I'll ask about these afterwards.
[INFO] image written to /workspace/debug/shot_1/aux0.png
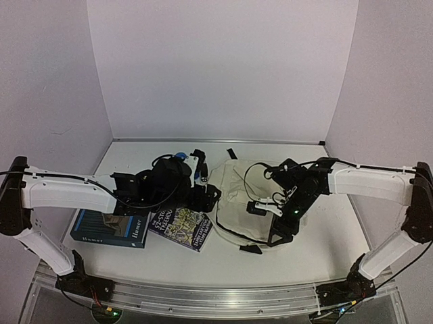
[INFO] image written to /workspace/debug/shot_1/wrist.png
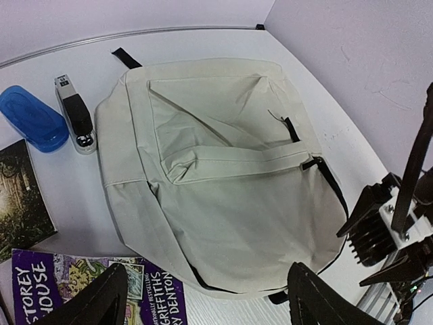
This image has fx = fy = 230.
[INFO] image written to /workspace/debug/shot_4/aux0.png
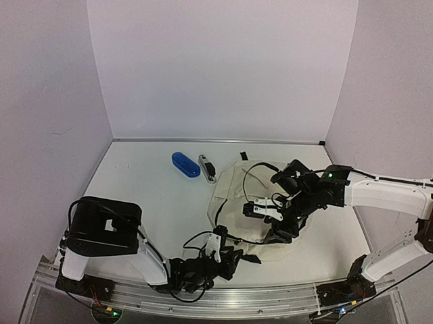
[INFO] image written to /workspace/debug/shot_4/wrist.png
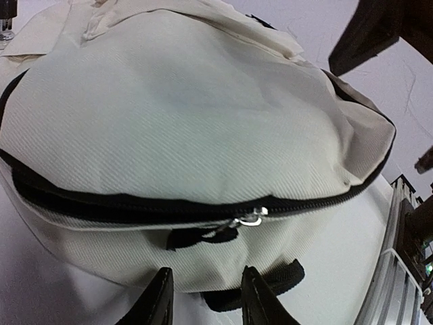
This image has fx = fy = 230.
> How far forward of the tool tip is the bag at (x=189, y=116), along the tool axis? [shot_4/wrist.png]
0.6cm
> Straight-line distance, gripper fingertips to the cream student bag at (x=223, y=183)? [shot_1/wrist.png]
22.0cm
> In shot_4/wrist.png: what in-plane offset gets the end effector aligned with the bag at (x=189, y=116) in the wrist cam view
left: 0.7cm, up: 6.9cm
